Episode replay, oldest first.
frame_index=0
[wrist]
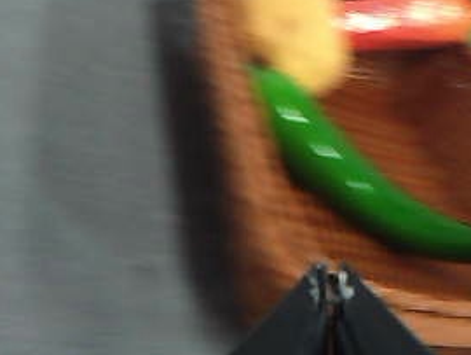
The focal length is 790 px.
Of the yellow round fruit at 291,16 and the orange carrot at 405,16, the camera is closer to the yellow round fruit.
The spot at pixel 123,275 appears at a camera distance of 0.294 metres.
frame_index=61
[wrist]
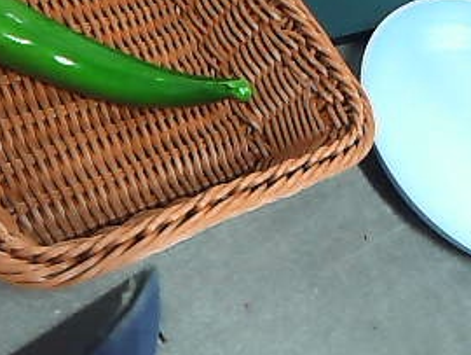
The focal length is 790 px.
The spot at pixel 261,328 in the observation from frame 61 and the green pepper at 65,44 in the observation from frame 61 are 0.159 metres apart.
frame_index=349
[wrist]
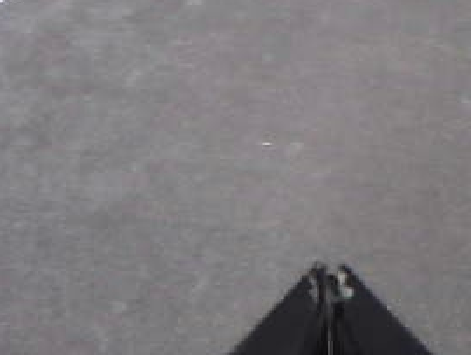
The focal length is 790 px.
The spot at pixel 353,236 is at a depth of 0.341 metres.
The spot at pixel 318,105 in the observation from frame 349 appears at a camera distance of 0.441 metres.
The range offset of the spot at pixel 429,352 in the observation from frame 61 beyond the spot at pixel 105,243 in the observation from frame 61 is 0.085 metres.
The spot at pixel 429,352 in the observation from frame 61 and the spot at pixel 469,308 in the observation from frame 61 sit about 0.037 metres from each other.
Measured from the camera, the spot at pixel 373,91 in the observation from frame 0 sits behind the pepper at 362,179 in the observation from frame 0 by 0.141 metres.
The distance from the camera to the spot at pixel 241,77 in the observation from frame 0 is 0.329 metres.
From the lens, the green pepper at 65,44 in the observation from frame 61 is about 0.377 metres away.
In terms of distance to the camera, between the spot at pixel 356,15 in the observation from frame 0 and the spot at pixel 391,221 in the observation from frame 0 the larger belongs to the spot at pixel 356,15 in the observation from frame 0.
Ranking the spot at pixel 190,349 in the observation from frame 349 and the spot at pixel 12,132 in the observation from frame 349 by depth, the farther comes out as the spot at pixel 12,132 in the observation from frame 349.
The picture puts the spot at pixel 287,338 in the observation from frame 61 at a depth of 0.373 metres.
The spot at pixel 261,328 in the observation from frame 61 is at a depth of 0.372 metres.
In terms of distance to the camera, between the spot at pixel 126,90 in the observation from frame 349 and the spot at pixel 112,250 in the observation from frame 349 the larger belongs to the spot at pixel 126,90 in the observation from frame 349.
